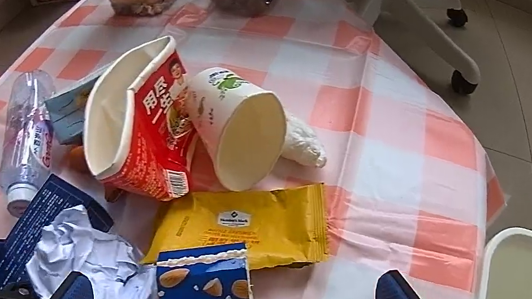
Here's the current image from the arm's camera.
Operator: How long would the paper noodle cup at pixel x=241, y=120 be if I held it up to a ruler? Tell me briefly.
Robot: close to 93 millimeters
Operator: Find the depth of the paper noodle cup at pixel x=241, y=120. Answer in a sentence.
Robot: I'd estimate 229 millimeters.
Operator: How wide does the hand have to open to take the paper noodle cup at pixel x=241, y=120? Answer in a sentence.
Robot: That'd be about 60 millimeters.
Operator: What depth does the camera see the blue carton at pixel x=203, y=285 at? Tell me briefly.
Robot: 197 millimeters or so.
